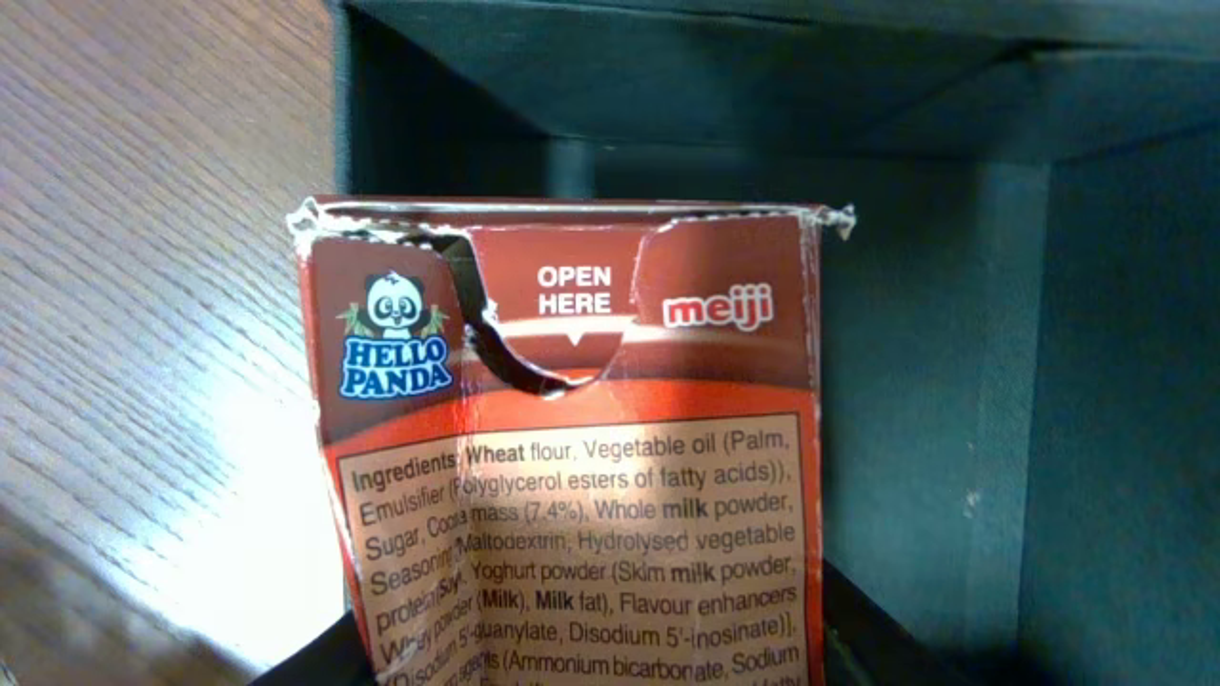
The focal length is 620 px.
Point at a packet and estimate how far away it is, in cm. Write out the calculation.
Position in the image: (565, 343)
Edge pixels: (321, 440), (818, 448)
Apparent size = √((818 − 321)² + (448 − 440)²) = 497 px
True size ≈ 5.2 cm
Distance from the camera = focal length × true size / apparent size = 620 × 5.2 / 497 = 6.5 cm
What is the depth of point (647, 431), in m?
0.07
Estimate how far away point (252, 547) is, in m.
0.17
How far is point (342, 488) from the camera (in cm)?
6.1
